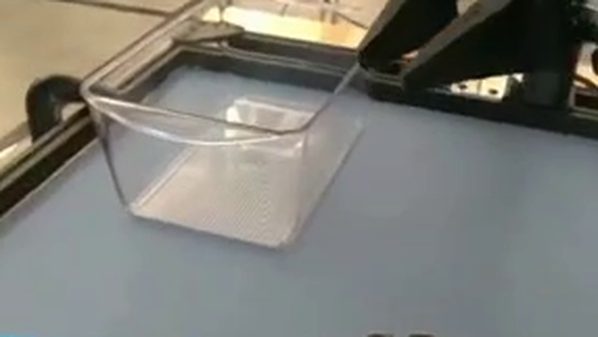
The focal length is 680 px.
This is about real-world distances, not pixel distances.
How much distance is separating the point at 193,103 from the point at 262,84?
0.07 meters

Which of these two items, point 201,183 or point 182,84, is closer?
point 201,183

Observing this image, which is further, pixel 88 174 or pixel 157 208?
pixel 88 174

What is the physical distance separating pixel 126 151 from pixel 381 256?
185 millimetres

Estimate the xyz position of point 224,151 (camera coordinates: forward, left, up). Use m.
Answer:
(0.461, 0.049, 0.010)

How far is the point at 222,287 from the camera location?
43.6 centimetres

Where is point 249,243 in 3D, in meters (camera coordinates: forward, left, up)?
(0.475, 0.034, -0.053)

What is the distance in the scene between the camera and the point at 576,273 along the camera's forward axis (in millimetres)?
455

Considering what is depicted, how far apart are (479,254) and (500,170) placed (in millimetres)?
119

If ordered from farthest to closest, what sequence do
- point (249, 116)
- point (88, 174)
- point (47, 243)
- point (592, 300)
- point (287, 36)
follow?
point (287, 36), point (249, 116), point (88, 174), point (47, 243), point (592, 300)

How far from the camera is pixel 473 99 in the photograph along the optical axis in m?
0.64

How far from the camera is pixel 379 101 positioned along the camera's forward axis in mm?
662

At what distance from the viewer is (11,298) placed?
0.42 metres

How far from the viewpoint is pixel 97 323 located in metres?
0.41

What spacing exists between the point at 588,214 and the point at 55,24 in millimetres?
2925

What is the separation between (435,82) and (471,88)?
13.68 inches

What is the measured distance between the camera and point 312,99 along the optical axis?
26.24 inches

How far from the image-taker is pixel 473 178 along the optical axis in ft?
1.82

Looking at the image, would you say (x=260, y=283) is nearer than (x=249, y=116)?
Yes

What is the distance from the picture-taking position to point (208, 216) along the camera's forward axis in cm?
48.6

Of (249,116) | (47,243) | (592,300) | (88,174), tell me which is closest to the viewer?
(592,300)

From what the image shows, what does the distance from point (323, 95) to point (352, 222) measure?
0.21 metres

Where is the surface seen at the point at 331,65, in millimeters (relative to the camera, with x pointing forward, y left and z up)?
(704, -34, 102)
